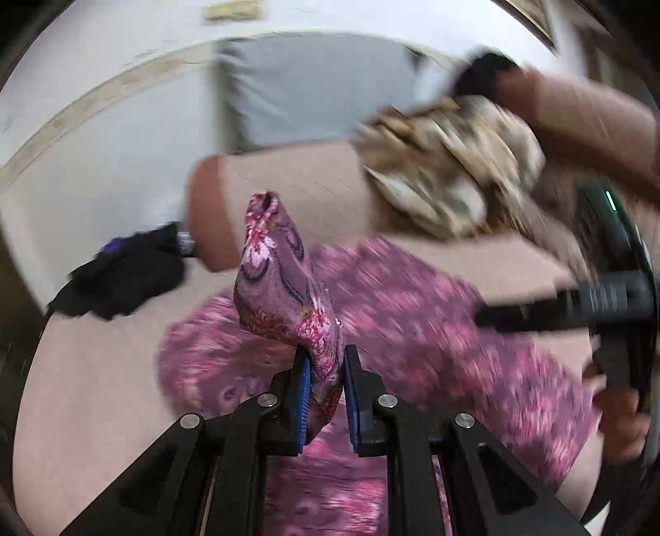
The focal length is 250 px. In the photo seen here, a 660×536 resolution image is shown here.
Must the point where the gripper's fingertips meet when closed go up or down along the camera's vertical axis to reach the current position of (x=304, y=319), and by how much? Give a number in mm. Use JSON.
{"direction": "up", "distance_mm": 21}

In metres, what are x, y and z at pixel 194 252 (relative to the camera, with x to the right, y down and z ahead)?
(-0.323, -0.072, 0.570)

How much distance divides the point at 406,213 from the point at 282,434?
2.023 feet

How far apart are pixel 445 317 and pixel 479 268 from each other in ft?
0.697

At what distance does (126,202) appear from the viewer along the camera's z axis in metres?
0.605

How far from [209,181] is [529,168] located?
79.8cm

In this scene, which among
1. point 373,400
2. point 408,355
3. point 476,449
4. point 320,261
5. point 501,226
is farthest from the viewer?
point 501,226

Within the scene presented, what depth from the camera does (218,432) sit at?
0.063m

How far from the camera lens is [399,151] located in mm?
521

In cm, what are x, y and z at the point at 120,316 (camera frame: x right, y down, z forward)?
(-42.4, 7.0, 39.8)

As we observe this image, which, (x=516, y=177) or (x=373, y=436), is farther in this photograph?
(x=516, y=177)

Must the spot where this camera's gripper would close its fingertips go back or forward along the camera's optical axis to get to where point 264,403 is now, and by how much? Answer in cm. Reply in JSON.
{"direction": "back", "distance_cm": 5.7}

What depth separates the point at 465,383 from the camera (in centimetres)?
24.1

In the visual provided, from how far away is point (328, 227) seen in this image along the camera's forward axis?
594mm

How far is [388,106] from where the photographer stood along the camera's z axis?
0.623 m

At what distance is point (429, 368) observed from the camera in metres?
0.269

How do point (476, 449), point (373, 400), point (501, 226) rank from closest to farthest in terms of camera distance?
point (476, 449) → point (373, 400) → point (501, 226)

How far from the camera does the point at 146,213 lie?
0.654m

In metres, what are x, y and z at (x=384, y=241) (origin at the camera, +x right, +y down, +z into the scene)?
(0.107, -0.075, 0.462)

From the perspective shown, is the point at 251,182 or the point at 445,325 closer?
the point at 445,325

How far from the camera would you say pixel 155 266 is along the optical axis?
17.41 inches

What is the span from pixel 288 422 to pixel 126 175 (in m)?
0.870

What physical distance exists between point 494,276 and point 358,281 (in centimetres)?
28.3

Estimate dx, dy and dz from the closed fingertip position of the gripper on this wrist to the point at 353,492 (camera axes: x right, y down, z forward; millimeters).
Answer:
(24, 147, 35)

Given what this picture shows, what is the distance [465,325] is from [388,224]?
0.385 m

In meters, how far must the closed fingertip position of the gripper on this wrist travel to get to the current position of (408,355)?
0.190
